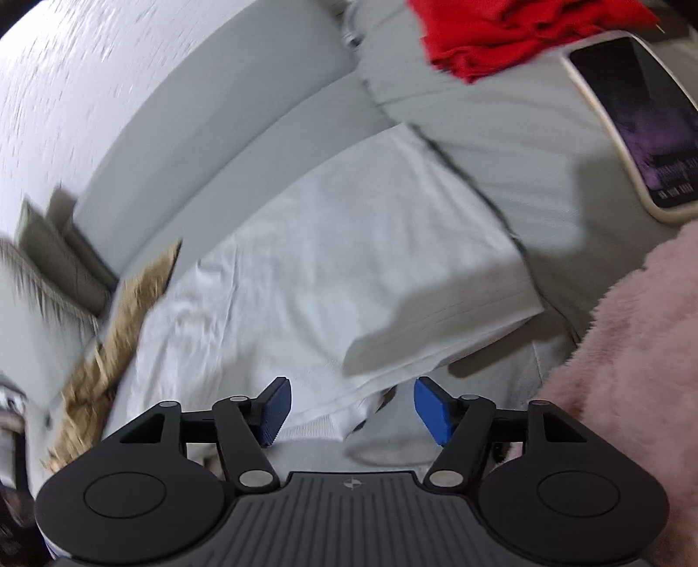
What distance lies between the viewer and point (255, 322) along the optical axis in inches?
10.63

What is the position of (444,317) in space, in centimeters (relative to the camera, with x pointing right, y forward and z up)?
(5.6, 18.9, -0.8)

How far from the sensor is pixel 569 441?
0.07 meters

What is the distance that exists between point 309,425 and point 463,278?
0.14 m

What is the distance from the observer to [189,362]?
30.1 centimetres

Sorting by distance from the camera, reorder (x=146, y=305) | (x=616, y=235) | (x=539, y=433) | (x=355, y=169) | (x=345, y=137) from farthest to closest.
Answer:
(x=146, y=305)
(x=345, y=137)
(x=355, y=169)
(x=616, y=235)
(x=539, y=433)

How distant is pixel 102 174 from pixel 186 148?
0.949ft

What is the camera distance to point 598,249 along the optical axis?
0.533ft

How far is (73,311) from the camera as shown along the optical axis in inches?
26.88

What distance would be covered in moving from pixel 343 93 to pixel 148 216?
58.8cm

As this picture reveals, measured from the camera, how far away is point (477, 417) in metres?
0.08

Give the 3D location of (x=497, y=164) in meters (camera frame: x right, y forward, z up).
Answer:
(0.118, 0.225, 0.111)

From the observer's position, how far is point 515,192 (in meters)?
0.21

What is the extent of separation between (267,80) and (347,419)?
64.3cm

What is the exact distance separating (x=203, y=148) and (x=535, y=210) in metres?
0.68

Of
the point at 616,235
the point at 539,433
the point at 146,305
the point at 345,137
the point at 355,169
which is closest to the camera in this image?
the point at 539,433

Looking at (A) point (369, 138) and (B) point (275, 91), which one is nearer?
(A) point (369, 138)

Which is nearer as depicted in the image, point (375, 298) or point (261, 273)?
point (375, 298)

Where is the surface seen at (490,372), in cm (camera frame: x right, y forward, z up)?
(8.4, 18.1, -4.1)

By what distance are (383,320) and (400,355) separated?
2.7 cm

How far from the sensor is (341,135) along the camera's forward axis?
14.71 inches

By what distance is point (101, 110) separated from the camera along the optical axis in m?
0.58

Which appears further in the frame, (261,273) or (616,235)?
(261,273)
